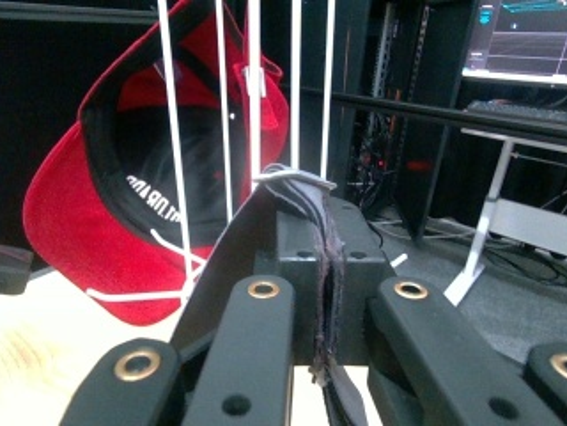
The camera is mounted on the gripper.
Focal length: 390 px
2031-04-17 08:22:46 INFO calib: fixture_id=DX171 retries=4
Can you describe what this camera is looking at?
Dark gripper parts with brass-coloured rings fill the bottom of the view, above a light wooden surface. Behind them are thin white rods and a red cap with a black inside. Further back there is dark equipment with cables, and a lit screen by a white-legged stand.
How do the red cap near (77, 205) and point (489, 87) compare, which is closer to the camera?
red cap near (77, 205)
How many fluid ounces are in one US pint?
16 US fluid ounces
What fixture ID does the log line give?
DX171
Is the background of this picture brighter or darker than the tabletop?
The background is mostly dark, while the tabletop is much brighter.
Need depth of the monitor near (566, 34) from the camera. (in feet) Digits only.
4.0
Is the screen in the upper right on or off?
It is on and showing an image.
